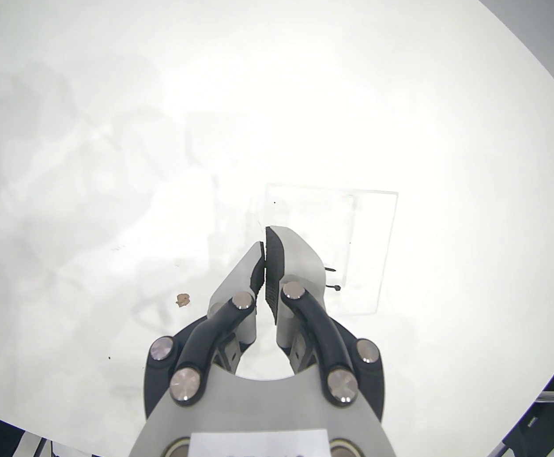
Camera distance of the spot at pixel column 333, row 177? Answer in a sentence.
It's roughly 18.8 cm from the lens.
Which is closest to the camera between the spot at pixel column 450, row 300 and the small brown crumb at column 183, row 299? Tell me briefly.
Looks like the small brown crumb at column 183, row 299.
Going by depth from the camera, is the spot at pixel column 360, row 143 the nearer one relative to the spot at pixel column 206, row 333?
No
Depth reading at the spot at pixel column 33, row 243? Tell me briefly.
Around 16.2 cm.
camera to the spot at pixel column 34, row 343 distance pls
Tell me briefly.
Looks like 17.6 cm.
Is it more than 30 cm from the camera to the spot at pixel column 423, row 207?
No
